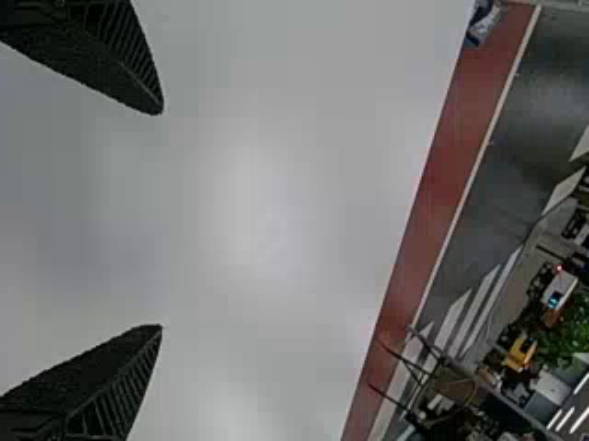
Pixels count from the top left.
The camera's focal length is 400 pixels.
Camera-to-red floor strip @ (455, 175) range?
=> 2.81 metres
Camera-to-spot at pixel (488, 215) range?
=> 3.86 metres
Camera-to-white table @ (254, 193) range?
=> 0.33 metres
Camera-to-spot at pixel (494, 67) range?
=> 2.40 metres
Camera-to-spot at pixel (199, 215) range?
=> 0.30 metres
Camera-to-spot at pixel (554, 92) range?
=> 3.51 metres
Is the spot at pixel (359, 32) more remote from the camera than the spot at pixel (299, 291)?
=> no
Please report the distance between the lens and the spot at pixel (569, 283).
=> 7.52 metres
